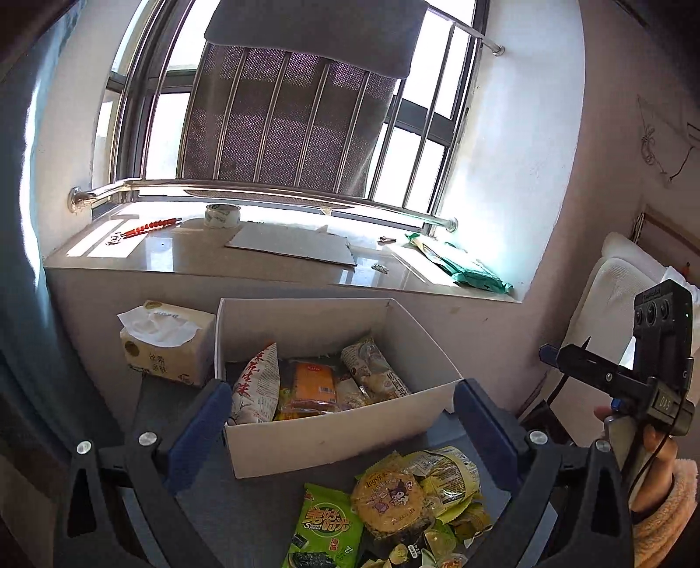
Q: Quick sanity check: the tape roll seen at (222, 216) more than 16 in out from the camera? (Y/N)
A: Y.
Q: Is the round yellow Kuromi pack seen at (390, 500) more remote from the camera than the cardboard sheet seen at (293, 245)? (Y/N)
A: N.
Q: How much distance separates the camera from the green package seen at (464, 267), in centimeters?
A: I'd say 67.2 cm.
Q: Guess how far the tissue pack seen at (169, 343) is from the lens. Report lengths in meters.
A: I'd estimate 0.283 m.
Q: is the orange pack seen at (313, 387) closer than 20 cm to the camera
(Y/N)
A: N.
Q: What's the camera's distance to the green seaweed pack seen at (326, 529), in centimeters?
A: Somewhere near 20.5 cm.
